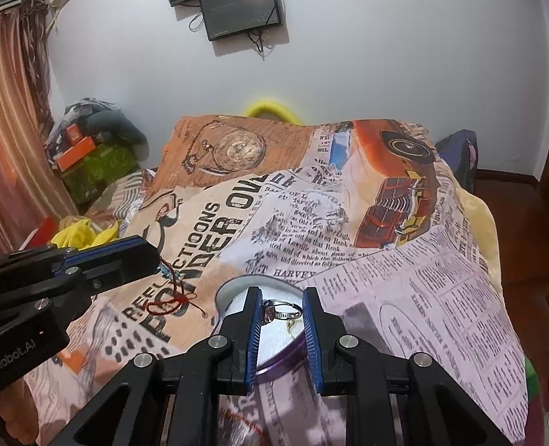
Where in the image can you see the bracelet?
(181, 298)

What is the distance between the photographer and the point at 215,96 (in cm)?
127.9

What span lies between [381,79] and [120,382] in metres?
1.44

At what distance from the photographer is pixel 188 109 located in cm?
135.3

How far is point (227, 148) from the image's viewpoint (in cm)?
57.6

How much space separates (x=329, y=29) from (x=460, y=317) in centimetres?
132.9

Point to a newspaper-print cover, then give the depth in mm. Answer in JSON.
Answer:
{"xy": [405, 290], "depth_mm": 207}

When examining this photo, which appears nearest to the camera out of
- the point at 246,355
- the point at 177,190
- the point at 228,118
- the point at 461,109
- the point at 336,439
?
the point at 246,355

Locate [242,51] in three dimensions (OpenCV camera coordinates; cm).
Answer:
(-17.9, -94.1, 108.3)

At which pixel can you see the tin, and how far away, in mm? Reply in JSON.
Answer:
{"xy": [231, 290], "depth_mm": 226}

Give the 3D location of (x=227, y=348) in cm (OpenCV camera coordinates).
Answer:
(-1.6, 4.2, 7.3)

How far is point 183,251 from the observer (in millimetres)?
315

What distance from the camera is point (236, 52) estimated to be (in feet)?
3.58

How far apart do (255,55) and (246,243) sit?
123.7 centimetres

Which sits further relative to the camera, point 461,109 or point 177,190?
point 461,109

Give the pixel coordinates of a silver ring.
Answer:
(280, 312)

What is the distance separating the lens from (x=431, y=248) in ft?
0.81

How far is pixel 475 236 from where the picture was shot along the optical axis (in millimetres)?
297

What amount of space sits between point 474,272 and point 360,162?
0.36 metres

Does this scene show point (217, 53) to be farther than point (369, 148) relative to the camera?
Yes

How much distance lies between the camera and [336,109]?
4.009 ft
